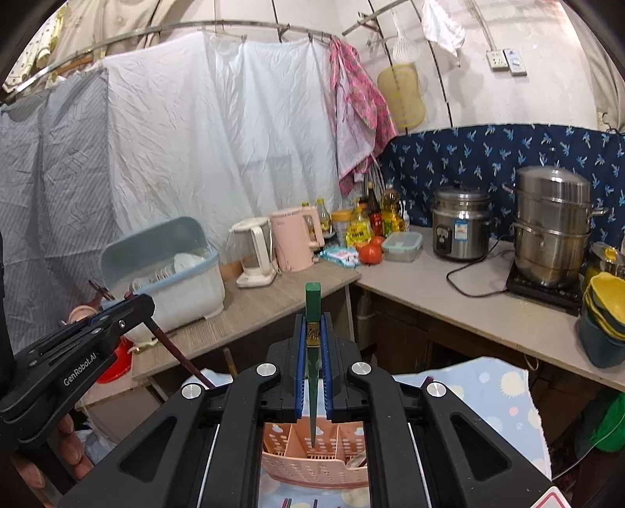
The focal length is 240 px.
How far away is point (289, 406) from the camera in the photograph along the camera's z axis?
61 mm

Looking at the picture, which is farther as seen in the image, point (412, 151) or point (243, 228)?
point (412, 151)

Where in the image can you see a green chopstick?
(312, 312)

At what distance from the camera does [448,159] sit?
92.3 cm

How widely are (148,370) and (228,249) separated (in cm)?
58.1

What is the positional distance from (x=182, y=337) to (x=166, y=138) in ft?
2.27

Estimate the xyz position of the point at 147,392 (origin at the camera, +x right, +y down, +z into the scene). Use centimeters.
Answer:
(-51.3, 40.0, 53.5)

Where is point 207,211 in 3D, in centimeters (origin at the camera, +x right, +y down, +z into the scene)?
(-41.2, -19.8, 85.6)

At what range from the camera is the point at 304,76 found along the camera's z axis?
93.6 centimetres

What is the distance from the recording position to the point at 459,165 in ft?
2.92

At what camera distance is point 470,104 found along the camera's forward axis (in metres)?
0.77

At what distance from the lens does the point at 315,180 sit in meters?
1.12

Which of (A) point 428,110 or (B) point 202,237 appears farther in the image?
(A) point 428,110

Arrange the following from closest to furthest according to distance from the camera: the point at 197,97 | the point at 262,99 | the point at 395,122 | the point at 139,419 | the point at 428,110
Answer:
the point at 139,419 → the point at 197,97 → the point at 262,99 → the point at 428,110 → the point at 395,122

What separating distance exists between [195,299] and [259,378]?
66.4cm

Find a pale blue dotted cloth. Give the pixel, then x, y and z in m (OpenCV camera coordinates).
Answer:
[488,395], at (0.321, 0.245, 0.312)

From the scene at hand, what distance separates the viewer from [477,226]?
710 mm

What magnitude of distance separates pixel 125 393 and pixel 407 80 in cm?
182.3

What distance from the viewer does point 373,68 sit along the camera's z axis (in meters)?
1.07
